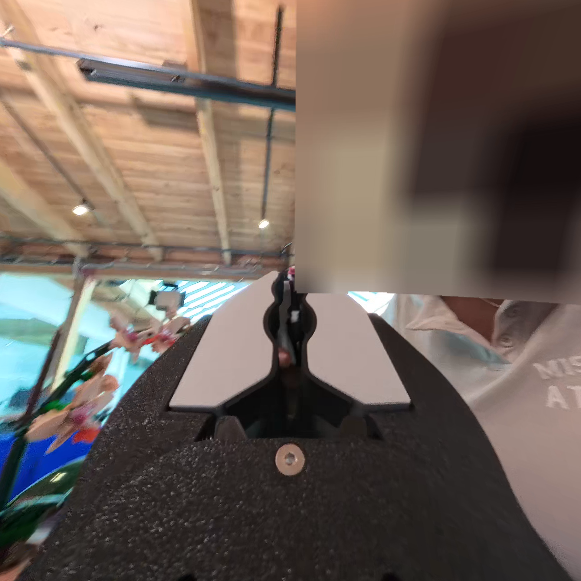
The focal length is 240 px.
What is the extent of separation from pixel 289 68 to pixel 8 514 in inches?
111.95

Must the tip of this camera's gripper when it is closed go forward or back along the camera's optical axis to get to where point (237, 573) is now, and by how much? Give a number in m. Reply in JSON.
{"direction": "back", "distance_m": 0.107}

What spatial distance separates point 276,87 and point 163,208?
250.8cm

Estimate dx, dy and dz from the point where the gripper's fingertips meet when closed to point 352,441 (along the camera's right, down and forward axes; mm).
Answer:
(13, 42, -92)

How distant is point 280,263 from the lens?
486.9 centimetres

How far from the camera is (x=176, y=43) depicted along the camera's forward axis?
6.414ft

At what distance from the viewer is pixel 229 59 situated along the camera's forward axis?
2040 mm

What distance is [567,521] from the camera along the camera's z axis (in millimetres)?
160

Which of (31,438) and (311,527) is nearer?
(311,527)

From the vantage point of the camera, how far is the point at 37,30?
6.106ft

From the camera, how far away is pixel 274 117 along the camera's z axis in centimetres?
244.1

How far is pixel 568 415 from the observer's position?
0.173 meters

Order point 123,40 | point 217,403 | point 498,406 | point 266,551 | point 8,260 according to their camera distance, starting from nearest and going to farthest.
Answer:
point 266,551 < point 217,403 < point 498,406 < point 123,40 < point 8,260

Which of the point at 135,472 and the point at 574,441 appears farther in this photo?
the point at 574,441

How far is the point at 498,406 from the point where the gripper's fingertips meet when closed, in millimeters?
225

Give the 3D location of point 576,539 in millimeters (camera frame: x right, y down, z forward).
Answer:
(182, 158, 155)

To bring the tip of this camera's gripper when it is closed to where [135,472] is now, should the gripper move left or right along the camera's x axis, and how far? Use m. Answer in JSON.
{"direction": "left", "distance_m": 0.033}

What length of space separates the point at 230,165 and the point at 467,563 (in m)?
3.417

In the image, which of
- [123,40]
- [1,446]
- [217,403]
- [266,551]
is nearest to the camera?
[266,551]

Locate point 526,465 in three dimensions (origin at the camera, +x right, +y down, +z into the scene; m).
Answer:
(0.178, 0.132, 0.184)

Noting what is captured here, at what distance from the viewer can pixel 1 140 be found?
8.633 feet

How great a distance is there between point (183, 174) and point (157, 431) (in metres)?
3.632

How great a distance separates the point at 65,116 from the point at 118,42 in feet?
2.688

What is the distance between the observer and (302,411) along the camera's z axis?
0.168 meters

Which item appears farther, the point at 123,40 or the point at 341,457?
the point at 123,40

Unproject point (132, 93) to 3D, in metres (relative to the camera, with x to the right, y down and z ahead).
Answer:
(-1.462, -1.829, 2.259)

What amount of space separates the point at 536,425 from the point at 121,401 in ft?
0.897
